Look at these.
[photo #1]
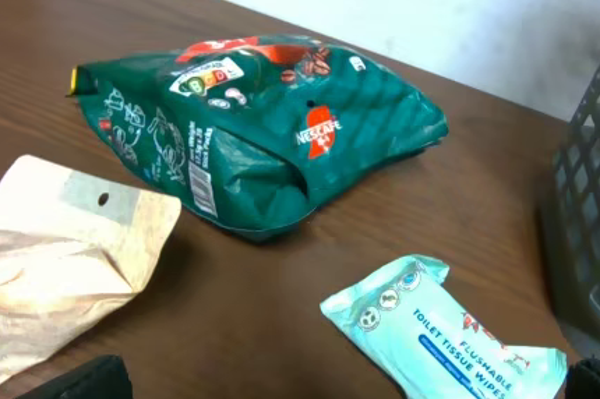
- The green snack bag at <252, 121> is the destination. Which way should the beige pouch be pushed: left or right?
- Right
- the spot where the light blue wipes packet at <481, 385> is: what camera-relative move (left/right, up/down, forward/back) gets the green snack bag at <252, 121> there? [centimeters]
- Right 12.3 cm, then down 14.1 cm, then back 5.6 cm
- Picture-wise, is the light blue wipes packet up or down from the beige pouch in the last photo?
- Down
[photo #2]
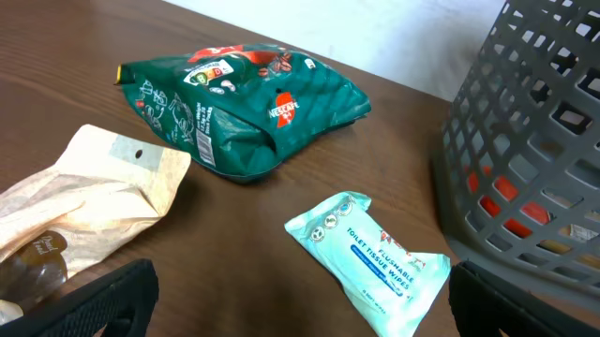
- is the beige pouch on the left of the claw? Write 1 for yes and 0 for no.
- 1
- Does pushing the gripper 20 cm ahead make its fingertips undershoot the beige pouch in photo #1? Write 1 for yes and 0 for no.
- 0
